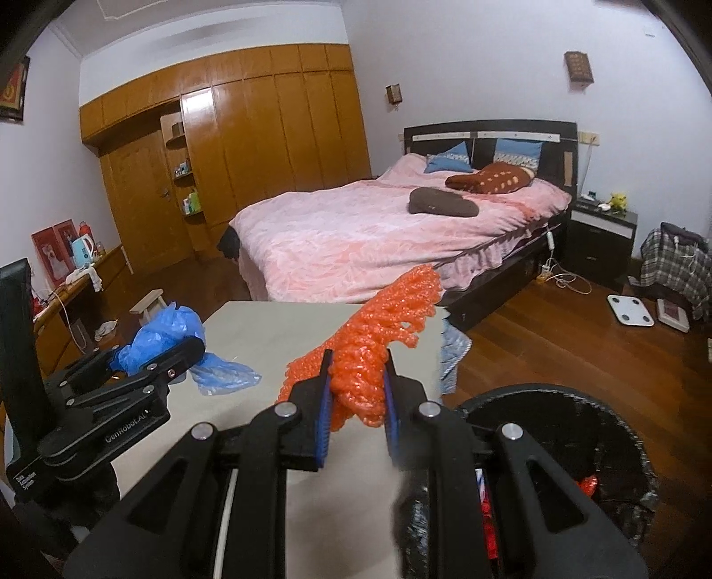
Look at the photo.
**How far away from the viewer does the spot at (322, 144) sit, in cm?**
The camera is 310.6 centimetres from the spot at (322, 144).

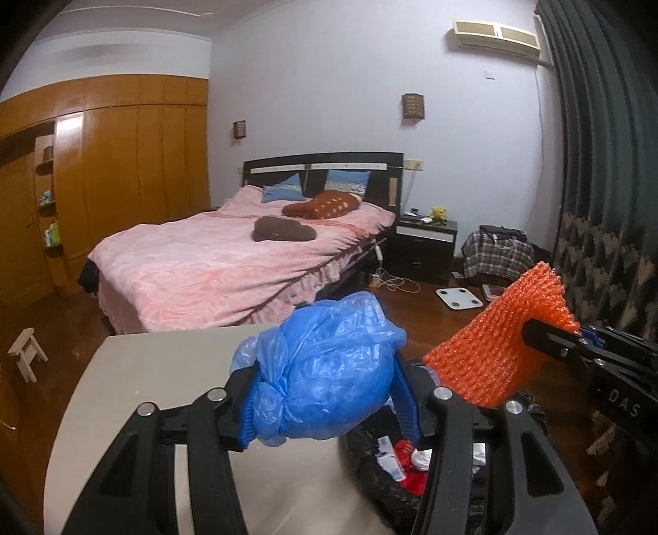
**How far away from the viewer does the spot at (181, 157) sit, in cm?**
The camera is 271.2 centimetres from the spot at (181, 157).

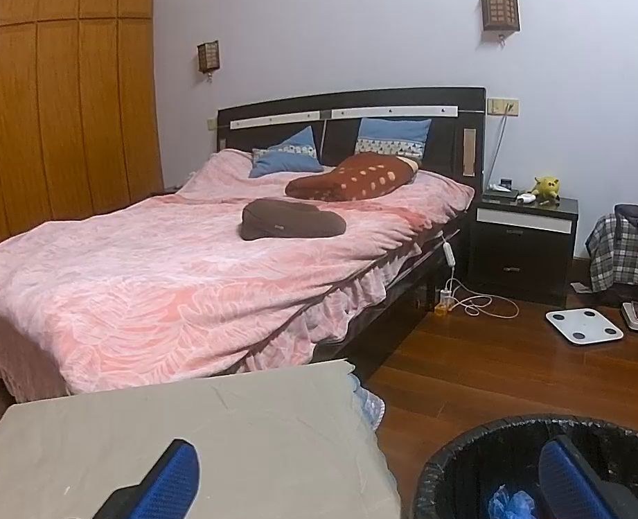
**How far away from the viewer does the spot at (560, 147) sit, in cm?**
The camera is 187.8 centimetres from the spot at (560, 147).

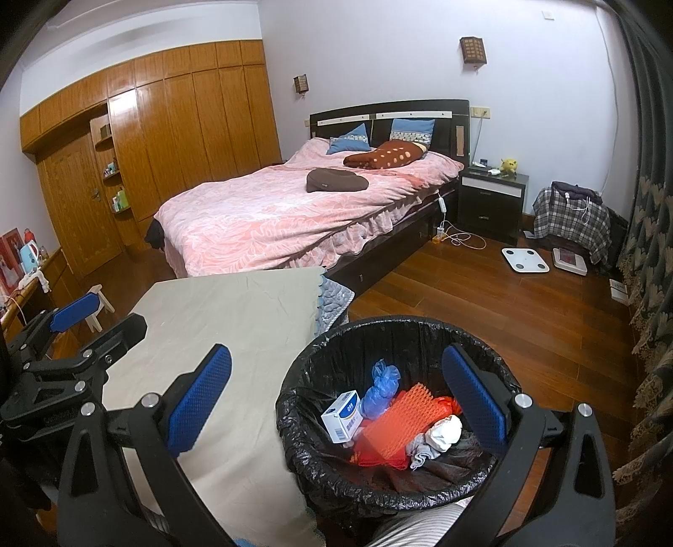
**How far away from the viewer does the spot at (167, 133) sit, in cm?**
The camera is 227.2 centimetres from the spot at (167, 133).

